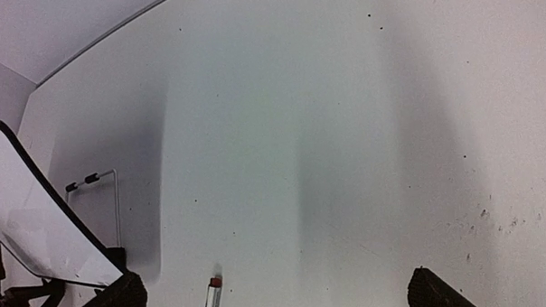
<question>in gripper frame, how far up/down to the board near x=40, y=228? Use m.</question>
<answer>0.116 meters down.</answer>
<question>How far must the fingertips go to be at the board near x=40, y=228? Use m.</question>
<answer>Approx. 0.305 meters.</answer>
